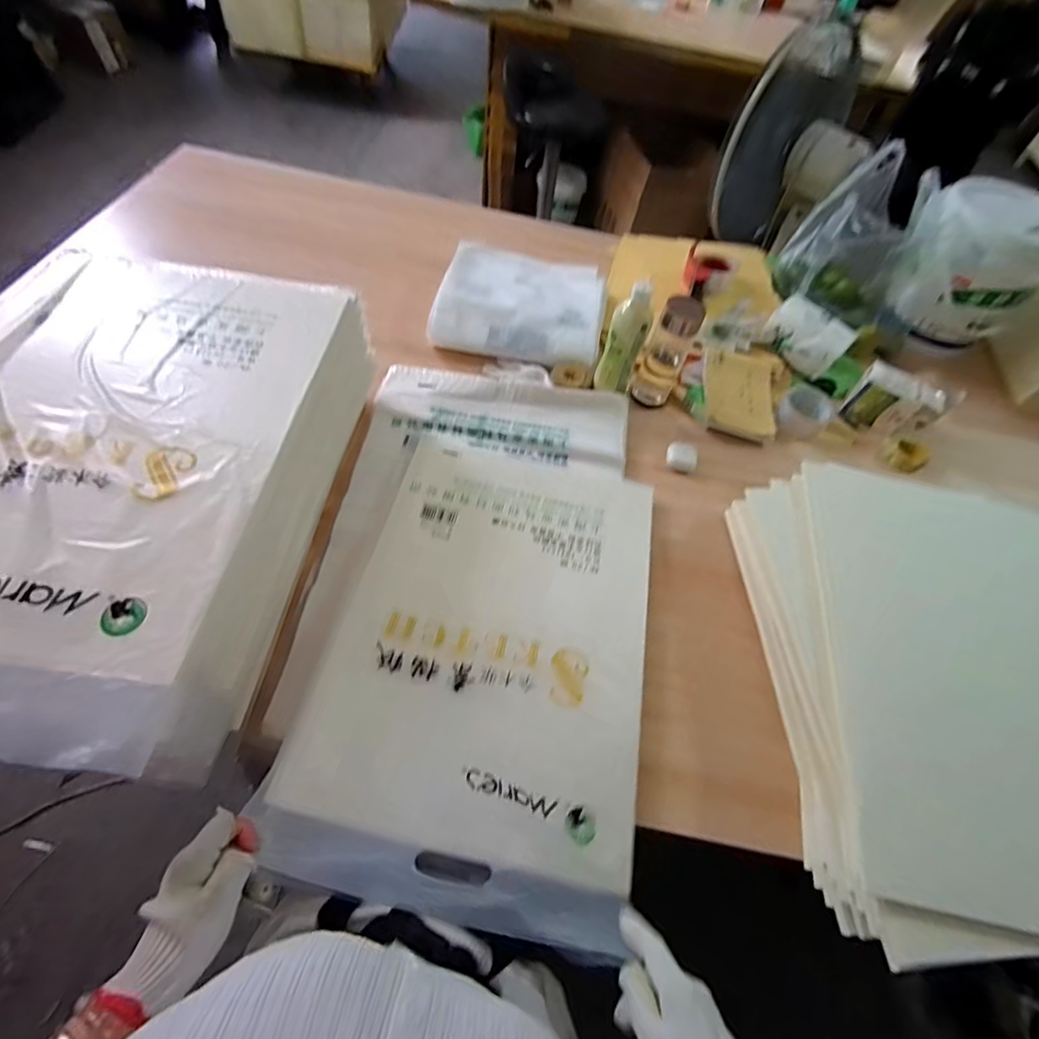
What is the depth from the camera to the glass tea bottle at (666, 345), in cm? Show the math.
Edge pixels: (690, 295), (643, 406)
Real span across the line of sight ≈ 20.7 cm
Span in pixels = √((690 - 643)² + (406 - 295)²) = 121 px
Focal length ≈ 510 px
Depth = focal length × real span / span in pixels = 510 × 20.7 / 121 = 87.2 cm
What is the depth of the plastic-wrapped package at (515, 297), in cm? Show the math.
Edge pixels: (436, 292), (602, 323)
Real span across the line of sight ≈ 32.5 cm
Span in pixels = √((602 - 436)² + (323 - 292)²) = 169 px
Depth = focal length × real span / span in pixels = 510 × 32.5 / 169 = 98.1 cm
